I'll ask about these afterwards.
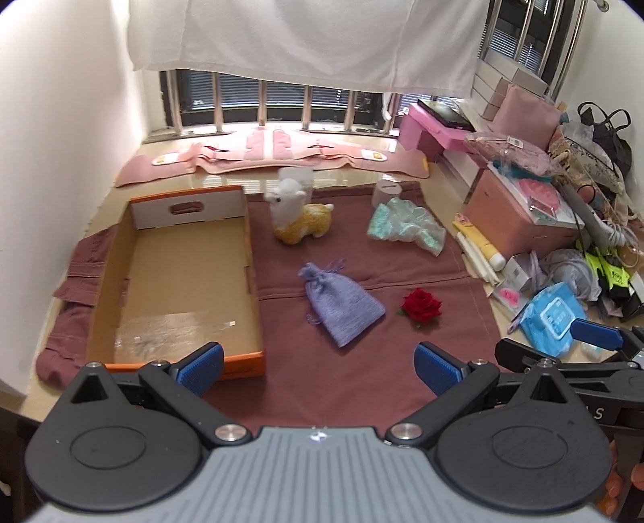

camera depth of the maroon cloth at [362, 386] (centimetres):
37.5
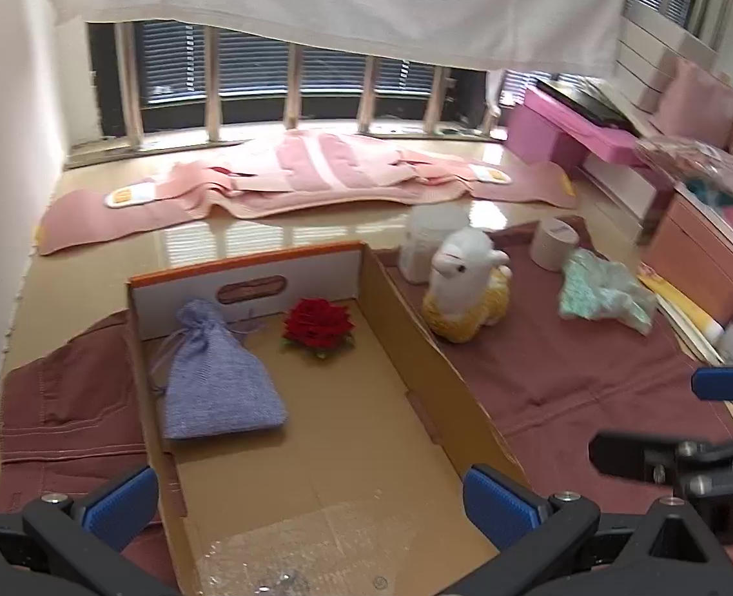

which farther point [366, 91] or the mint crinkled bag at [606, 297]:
point [366, 91]
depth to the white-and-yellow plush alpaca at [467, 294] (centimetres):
43.4
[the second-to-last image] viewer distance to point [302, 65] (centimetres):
64.7
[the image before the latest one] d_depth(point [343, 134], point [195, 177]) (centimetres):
20.5
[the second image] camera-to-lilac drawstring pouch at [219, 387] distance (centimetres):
34.8
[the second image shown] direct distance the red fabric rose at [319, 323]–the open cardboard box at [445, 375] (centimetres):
12.5
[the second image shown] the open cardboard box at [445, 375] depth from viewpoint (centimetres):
37.1
